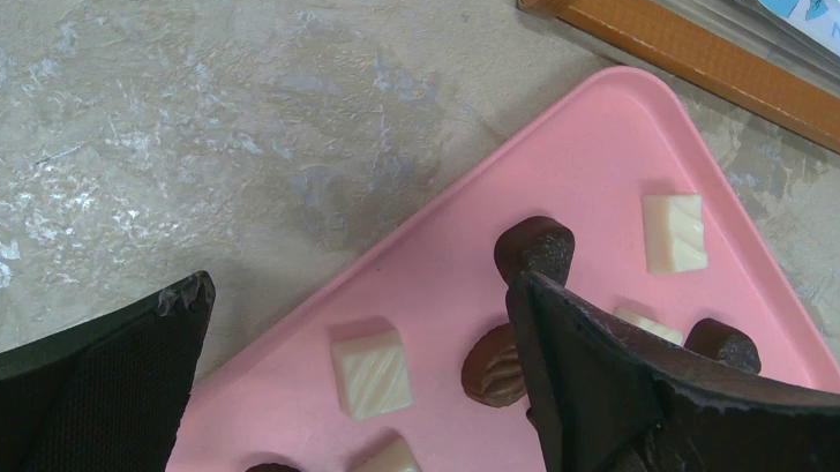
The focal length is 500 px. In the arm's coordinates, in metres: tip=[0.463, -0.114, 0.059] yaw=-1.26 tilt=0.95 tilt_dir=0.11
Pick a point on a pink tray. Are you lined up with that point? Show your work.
Pink tray: at (610, 148)
Spot straight below the gripper: (352, 277)
Offset right in the picture ~ 0.117 m
Offset up in the picture ~ 0.053 m
Picture right, in the arm's axes = (cos(yaw), sin(yaw)) = (cos(-1.26), sin(-1.26)) = (0.306, -0.952)
Picture up, in the arm's axes = (-sin(yaw), cos(yaw)) = (0.952, 0.306)
Move = offset right * picture right + offset up * picture up = 0.117 * (0.306, -0.952) + 0.053 * (0.952, 0.306) = (0.086, -0.095) m
Target = tip + move = (0.463, -0.114) + (0.086, -0.095) = (0.549, -0.209) m
Length of the move = sqrt(0.086**2 + (-0.095)**2) = 0.128 m
Lined up (within 0.02 m)? 0.128 >= 0.02, so no
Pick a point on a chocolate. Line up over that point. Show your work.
Chocolate: at (492, 379)
Spot straight below the gripper: (352, 277)
Offset right in the picture ~ 0.055 m
Offset up in the picture ~ -0.040 m
Picture right, in the arm's axes = (cos(yaw), sin(yaw)) = (cos(-1.26), sin(-1.26)) = (0.306, -0.952)
Picture up, in the arm's axes = (-sin(yaw), cos(yaw)) = (0.952, 0.306)
Move = offset right * picture right + offset up * picture up = 0.055 * (0.306, -0.952) + (-0.040) * (0.952, 0.306) = (-0.021, -0.065) m
Target = tip + move = (0.463, -0.114) + (-0.021, -0.065) = (0.442, -0.179) m
Length of the move = sqrt((-0.021)**2 + (-0.065)**2) = 0.068 m
Lined up before moving (within 0.02 m)? 0.068 >= 0.02, so no
